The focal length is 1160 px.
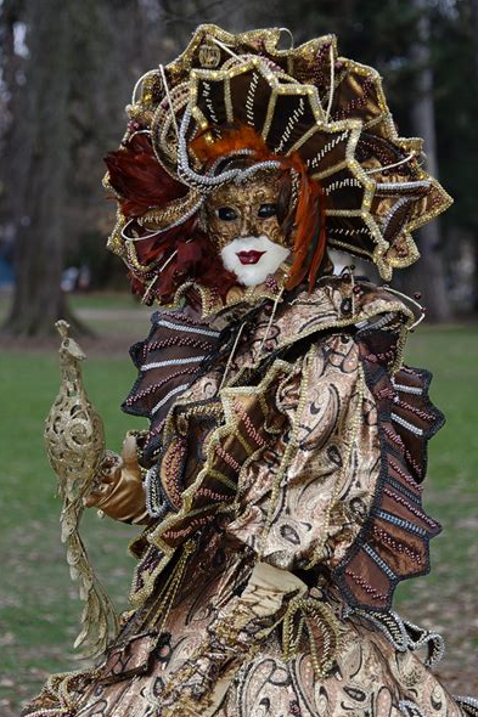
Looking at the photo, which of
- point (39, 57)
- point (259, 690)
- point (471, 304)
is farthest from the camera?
point (471, 304)

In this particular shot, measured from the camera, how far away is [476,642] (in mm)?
5359

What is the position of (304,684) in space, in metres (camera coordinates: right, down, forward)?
(0.15, 0.74, 2.63)

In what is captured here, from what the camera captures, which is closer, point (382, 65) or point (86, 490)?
point (86, 490)

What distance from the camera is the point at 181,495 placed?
279 cm

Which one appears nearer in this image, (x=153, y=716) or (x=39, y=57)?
(x=153, y=716)

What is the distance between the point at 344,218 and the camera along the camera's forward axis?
2.86m

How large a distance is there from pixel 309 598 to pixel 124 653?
1.66ft

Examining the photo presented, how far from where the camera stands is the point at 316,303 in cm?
280

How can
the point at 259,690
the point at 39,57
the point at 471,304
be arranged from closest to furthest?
the point at 259,690
the point at 39,57
the point at 471,304

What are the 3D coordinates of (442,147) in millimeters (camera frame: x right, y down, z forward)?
(4972, -5166, 28371)

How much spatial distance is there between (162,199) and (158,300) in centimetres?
27

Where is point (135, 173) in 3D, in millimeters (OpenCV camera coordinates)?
(-266, -477, 2968)

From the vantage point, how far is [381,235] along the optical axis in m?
2.79

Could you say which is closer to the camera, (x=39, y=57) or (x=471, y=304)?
(x=39, y=57)

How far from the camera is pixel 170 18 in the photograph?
570 cm

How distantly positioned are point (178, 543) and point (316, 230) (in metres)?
0.84

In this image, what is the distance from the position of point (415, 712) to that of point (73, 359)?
3.94 ft

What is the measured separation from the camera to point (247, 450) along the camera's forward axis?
2.68 m

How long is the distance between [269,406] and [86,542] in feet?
15.2

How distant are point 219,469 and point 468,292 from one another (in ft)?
172

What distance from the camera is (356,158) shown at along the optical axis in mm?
2862

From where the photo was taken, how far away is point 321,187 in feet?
9.31
